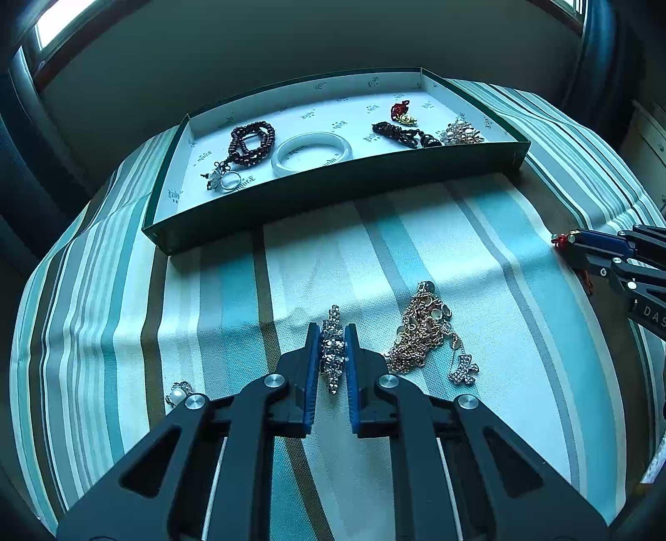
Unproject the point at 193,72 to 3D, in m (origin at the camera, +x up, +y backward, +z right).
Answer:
(0.457, -0.391, -0.323)

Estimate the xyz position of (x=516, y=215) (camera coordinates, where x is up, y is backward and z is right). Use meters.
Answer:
(0.041, -0.157, 0.141)

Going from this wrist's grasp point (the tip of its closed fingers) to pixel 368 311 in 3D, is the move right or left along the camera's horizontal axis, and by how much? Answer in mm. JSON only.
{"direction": "right", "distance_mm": 19}

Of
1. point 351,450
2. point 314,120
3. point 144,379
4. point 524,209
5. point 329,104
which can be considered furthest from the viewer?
point 329,104

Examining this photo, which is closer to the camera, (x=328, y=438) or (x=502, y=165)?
(x=328, y=438)

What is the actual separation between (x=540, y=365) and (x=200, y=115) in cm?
40.2

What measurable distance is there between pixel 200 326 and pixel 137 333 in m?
0.056

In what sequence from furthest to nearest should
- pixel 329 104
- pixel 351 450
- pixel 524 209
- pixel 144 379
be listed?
pixel 329 104
pixel 524 209
pixel 144 379
pixel 351 450

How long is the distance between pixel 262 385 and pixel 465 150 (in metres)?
0.189

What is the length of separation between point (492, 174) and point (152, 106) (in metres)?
0.708

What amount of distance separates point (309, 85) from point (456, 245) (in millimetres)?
263

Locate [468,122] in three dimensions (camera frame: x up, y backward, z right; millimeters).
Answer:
(169, -227, 155)

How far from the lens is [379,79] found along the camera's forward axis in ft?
0.876

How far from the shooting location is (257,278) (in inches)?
5.88

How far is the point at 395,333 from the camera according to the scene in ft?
0.416

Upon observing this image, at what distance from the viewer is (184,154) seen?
0.736 ft

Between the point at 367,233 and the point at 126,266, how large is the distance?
200mm

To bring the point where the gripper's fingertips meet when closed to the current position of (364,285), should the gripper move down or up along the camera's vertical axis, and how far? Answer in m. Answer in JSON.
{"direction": "up", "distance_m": 0.026}

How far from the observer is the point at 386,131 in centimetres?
20.9

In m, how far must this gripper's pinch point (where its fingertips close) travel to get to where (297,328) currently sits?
0.019

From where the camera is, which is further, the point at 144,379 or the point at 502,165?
the point at 502,165

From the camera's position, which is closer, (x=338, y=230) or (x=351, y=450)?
(x=351, y=450)

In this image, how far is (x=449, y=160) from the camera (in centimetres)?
16.0

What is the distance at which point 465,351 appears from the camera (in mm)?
115

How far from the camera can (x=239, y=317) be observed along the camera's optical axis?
0.136 metres

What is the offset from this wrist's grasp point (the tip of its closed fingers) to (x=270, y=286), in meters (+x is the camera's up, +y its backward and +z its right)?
(0.025, -0.015, -0.036)

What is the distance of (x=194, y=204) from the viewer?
0.625ft
